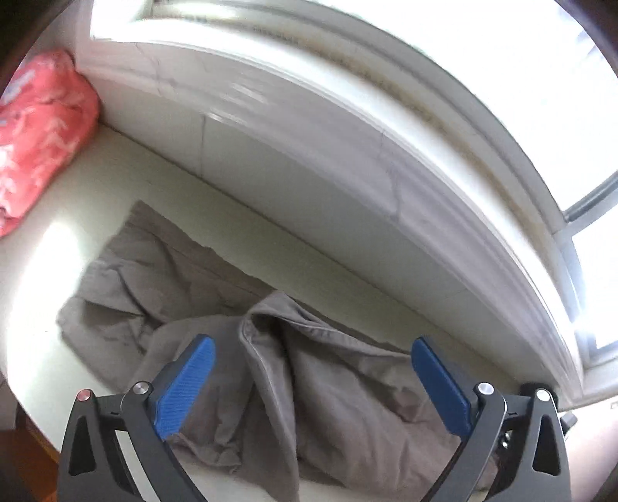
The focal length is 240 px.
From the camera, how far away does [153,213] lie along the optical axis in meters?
0.255

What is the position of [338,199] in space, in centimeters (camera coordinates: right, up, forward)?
(3.2, 6.4, 24.3)

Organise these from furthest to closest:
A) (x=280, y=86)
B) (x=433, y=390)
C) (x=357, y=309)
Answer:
(x=357, y=309) → (x=280, y=86) → (x=433, y=390)

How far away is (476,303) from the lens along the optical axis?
0.274 m

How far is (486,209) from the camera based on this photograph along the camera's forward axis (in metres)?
0.180

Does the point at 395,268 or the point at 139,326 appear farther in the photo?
the point at 395,268

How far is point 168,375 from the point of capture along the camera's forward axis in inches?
2.68

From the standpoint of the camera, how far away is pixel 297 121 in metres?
0.178

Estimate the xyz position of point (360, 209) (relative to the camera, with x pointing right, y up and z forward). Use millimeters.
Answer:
(55, 53, 241)

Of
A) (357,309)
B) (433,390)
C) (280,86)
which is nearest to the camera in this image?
(433,390)

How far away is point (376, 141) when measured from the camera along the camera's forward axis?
0.551 feet

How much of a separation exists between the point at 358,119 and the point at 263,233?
19.8 cm

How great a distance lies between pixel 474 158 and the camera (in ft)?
0.717

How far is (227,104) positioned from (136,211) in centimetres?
18.3

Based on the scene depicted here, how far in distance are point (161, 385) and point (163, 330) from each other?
17.1 cm

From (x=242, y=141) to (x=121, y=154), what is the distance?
24.3 centimetres

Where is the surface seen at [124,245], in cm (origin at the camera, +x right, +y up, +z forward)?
(-22.3, 1.6, 22.1)

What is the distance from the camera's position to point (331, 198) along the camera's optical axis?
247 millimetres

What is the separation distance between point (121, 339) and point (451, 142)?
17.10 inches

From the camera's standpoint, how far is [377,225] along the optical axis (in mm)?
250

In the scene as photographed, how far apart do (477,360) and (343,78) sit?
1.727 feet

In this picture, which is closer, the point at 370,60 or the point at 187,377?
the point at 187,377

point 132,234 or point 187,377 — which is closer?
point 187,377
